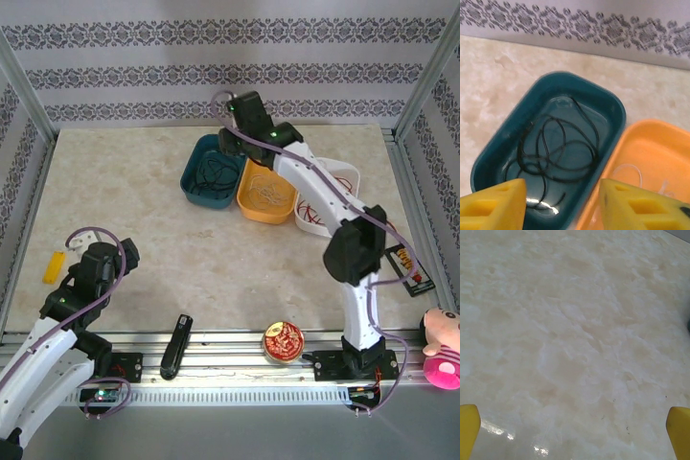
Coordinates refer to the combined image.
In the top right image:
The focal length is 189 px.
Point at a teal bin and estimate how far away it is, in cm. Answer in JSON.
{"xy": [576, 76], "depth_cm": 32.0}
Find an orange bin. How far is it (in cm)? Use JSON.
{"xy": [667, 143], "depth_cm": 30.7}
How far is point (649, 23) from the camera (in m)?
0.315
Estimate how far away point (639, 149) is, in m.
0.325
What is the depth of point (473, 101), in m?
0.399
